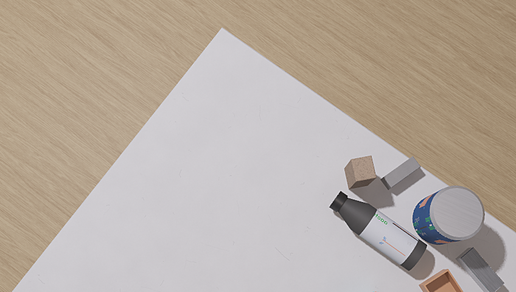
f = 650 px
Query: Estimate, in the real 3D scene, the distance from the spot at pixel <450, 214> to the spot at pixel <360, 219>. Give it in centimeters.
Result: 13cm.
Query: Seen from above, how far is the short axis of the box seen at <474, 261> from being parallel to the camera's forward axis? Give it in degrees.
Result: 51 degrees.
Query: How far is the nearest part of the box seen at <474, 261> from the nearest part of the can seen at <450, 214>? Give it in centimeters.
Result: 2cm.
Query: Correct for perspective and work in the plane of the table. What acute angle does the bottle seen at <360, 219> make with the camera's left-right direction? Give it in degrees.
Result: 36 degrees.
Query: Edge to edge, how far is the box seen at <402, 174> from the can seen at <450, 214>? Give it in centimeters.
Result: 4cm.
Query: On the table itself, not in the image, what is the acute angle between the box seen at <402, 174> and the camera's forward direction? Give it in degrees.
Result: 55 degrees.
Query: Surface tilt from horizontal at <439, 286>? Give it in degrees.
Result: 0 degrees.
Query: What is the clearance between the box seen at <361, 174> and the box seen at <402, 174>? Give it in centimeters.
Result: 2cm.
